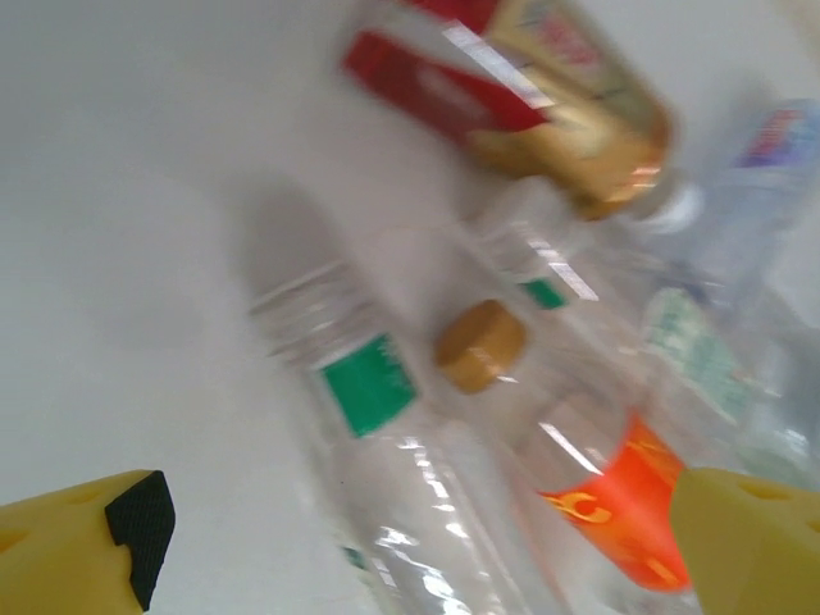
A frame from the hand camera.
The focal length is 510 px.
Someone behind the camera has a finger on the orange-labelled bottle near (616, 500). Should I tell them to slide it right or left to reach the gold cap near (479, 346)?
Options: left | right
left
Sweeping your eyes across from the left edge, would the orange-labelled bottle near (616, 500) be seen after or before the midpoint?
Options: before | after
after
